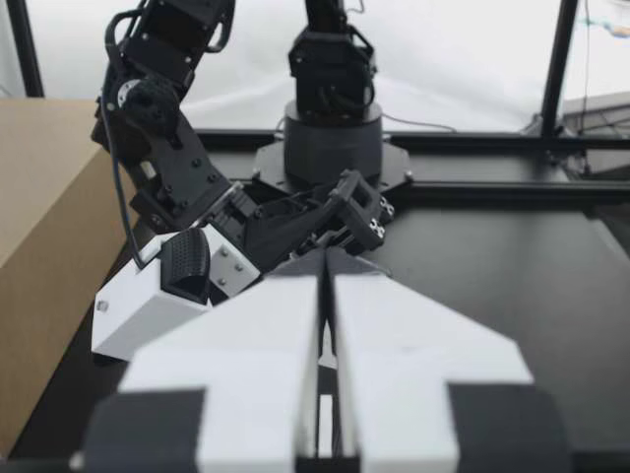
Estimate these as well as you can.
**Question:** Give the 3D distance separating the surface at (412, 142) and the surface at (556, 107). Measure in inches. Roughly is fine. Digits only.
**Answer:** 8

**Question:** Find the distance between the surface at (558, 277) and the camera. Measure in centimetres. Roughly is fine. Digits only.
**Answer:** 63

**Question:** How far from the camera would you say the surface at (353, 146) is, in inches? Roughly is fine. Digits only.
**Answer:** 29

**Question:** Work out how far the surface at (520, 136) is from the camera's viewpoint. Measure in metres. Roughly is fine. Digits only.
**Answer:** 0.90

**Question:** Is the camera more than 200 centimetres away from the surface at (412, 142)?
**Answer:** no

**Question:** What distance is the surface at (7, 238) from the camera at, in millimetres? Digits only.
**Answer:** 447

